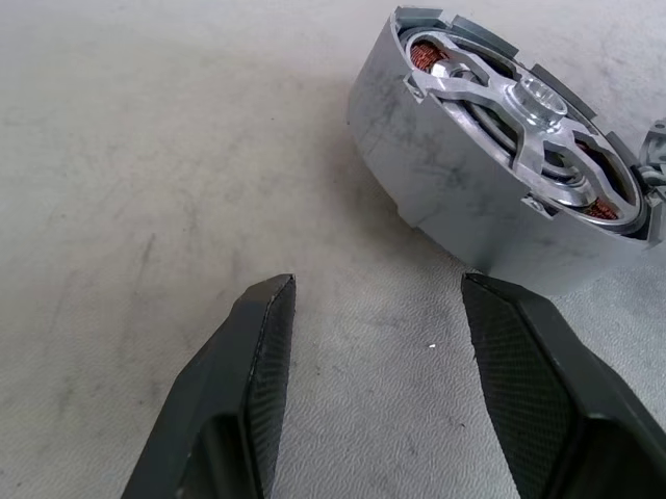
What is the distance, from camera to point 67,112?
12.9 centimetres

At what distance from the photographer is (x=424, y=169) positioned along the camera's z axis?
97 millimetres

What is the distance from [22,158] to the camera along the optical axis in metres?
0.115

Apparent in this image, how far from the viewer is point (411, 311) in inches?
4.35

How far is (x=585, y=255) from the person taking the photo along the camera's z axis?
95mm

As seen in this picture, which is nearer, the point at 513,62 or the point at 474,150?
the point at 474,150

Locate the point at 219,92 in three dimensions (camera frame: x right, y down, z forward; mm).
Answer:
(-42, -59, 149)

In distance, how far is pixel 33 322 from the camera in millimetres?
90

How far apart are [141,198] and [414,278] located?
0.266ft

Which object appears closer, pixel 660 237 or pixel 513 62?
pixel 660 237

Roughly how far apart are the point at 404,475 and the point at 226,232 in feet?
0.246

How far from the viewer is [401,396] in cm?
9.6

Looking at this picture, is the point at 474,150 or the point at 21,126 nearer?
the point at 474,150

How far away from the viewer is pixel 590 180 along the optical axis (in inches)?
4.44

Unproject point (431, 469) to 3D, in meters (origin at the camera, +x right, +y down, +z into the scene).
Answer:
(0.021, 0.047, 0.088)

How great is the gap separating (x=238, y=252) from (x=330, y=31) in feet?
0.432

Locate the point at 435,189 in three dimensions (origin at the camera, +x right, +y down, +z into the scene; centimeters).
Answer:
(2.4, -1.5, 9.7)

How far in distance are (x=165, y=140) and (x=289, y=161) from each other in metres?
0.040

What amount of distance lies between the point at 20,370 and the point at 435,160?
0.330ft

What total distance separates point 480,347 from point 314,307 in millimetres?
41

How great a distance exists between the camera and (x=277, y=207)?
0.123 meters
